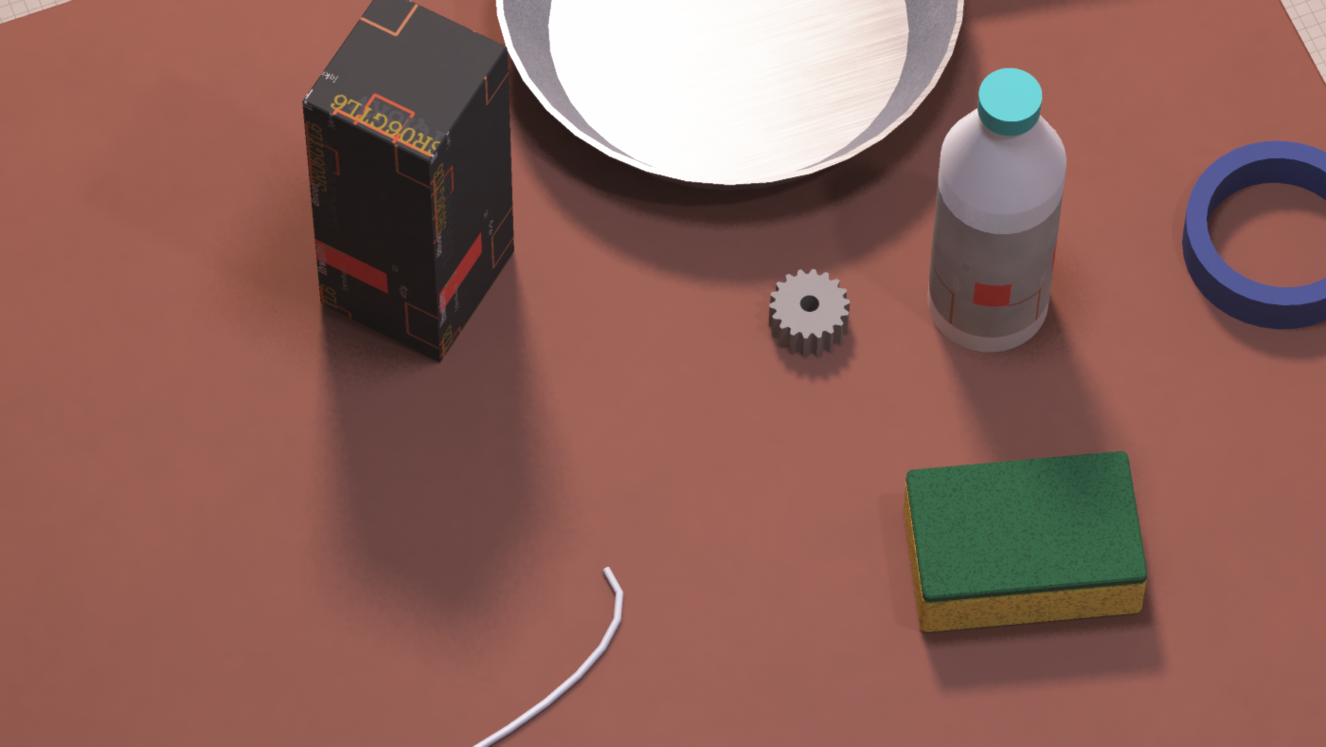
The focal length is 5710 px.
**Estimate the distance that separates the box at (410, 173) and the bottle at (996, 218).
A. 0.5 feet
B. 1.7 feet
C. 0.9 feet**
C. 0.9 feet

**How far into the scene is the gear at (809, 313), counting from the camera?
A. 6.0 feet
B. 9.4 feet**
B. 9.4 feet

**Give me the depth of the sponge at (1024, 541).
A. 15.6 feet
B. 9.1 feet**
B. 9.1 feet

